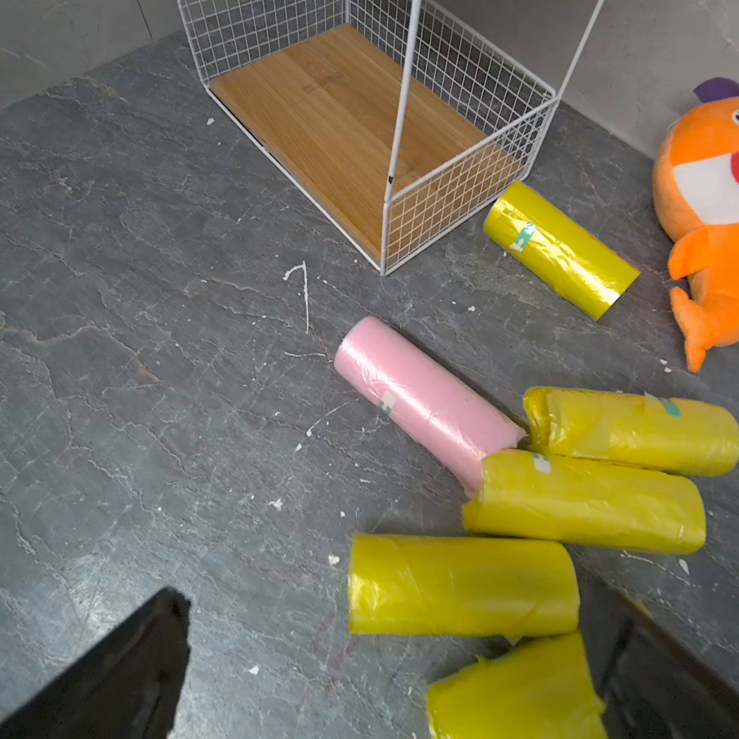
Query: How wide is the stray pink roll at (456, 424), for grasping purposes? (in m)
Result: About 0.049 meters.
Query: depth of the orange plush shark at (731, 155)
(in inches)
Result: Approximately 13.1 inches.
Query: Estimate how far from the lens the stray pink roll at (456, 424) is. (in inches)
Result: Somewhere near 10.8 inches.
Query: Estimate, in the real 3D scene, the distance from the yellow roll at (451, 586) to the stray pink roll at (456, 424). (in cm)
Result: Looks like 9.1 centimeters.
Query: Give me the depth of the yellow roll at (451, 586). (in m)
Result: It's roughly 0.233 meters from the lens.
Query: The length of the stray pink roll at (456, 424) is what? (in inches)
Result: 4.8 inches, roughly.
